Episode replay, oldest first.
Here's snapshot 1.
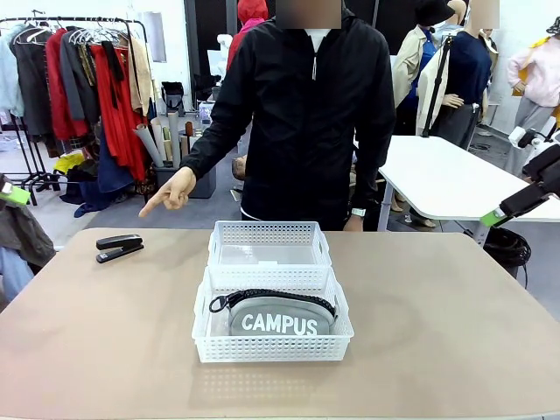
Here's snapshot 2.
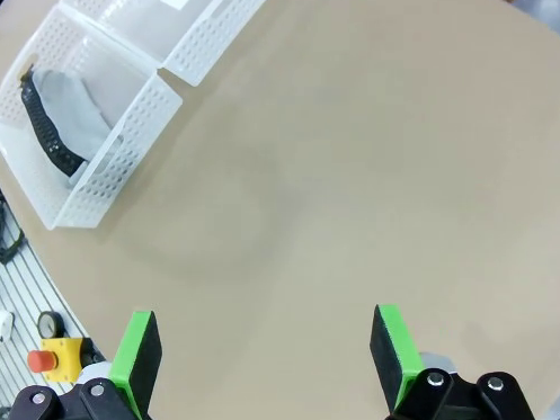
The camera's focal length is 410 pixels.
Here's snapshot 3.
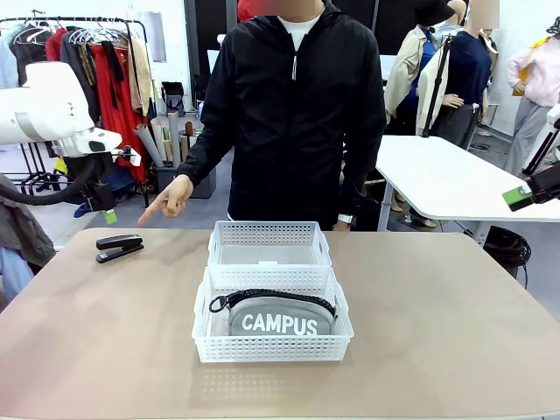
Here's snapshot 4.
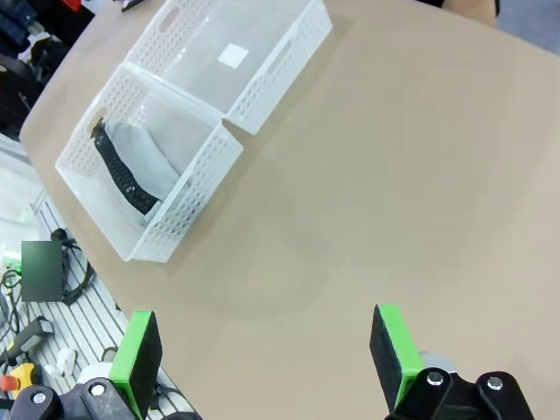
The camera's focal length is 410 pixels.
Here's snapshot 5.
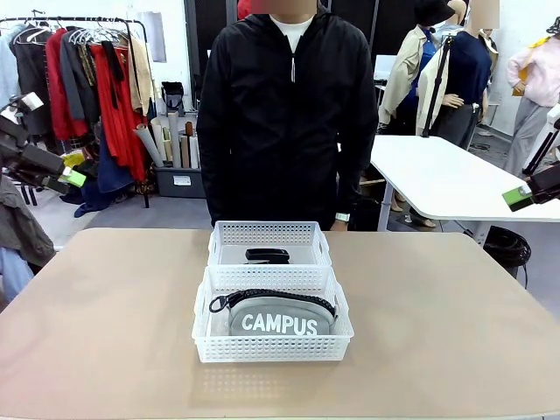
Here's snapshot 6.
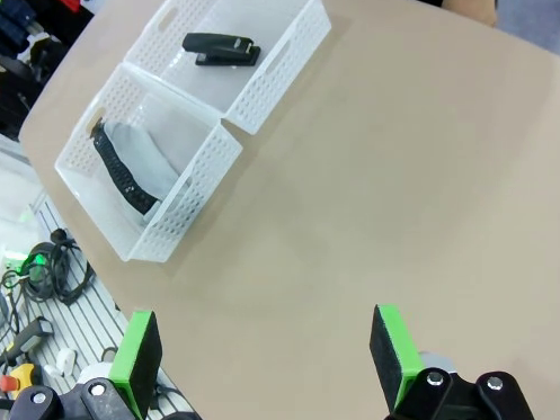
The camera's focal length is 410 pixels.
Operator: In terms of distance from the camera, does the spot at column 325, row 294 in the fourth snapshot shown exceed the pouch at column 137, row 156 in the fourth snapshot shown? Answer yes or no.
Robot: No.
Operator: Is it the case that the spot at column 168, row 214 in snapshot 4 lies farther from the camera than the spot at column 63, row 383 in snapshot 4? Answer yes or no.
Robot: No.
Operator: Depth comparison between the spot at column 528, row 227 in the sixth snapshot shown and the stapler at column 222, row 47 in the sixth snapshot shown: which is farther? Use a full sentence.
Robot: Comparing how far the spot at column 528, row 227 in the sixth snapshot shown and the stapler at column 222, row 47 in the sixth snapshot shown are from the camera, the farther is the stapler at column 222, row 47 in the sixth snapshot shown.
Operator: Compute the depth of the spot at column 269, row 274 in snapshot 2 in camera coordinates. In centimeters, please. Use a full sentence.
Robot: Looking through the camera, the spot at column 269, row 274 in snapshot 2 is about 39.0 centimeters away.
